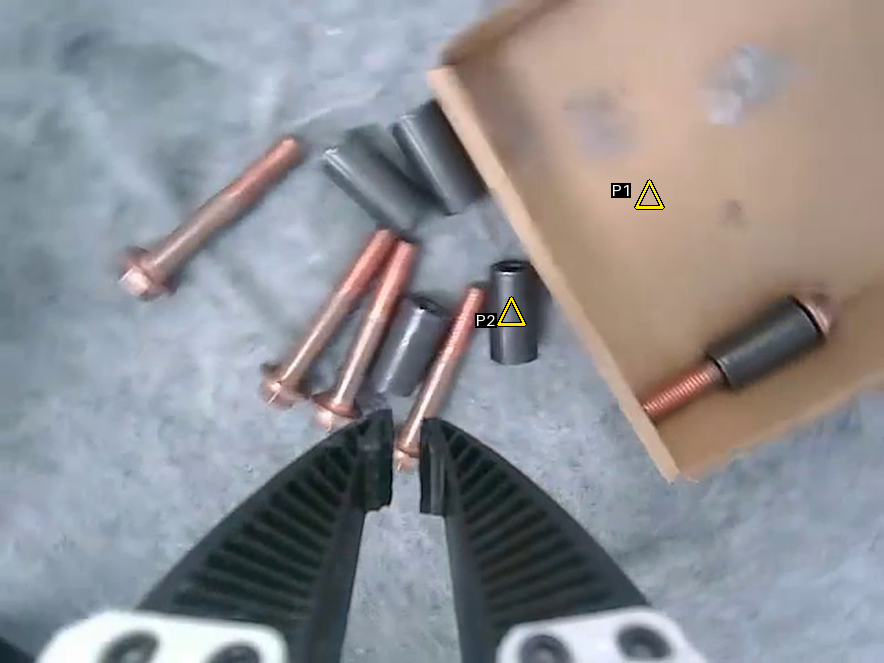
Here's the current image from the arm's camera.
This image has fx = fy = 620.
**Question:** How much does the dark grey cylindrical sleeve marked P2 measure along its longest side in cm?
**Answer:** 3.9

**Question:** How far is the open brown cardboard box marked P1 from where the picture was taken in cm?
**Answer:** 22.8

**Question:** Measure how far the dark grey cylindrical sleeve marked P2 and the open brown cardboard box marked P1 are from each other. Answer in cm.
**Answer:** 6.6

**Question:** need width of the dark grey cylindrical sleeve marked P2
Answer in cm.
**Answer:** 2.1

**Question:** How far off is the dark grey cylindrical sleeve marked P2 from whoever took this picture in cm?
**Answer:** 22.7

